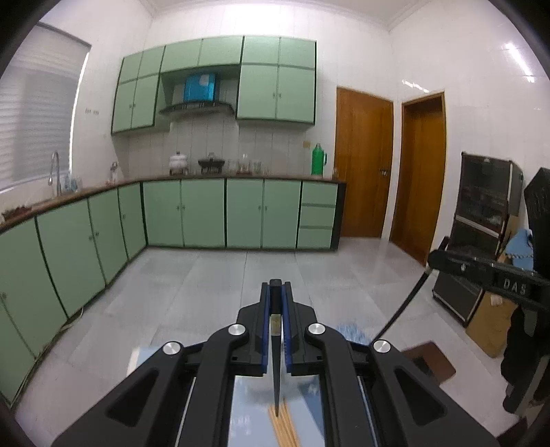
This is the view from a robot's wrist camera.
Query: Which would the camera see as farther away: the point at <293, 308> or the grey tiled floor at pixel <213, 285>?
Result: the grey tiled floor at pixel <213, 285>
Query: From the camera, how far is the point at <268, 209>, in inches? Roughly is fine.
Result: Close to 81 in.
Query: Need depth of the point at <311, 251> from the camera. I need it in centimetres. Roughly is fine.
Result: Its depth is about 230 cm.
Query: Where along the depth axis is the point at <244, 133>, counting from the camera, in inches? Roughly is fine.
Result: The camera is 90 in from the point at <244, 133>.
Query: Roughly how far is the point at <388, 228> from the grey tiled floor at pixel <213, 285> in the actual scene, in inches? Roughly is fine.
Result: The distance is about 98 in.
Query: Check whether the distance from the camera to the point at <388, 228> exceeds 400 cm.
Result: no
